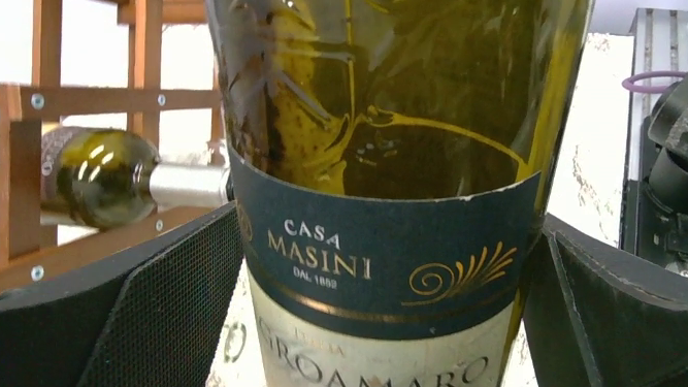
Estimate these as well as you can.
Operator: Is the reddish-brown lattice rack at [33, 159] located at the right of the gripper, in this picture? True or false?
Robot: False.
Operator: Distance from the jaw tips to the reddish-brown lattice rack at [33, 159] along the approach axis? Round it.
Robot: About 0.09 metres.
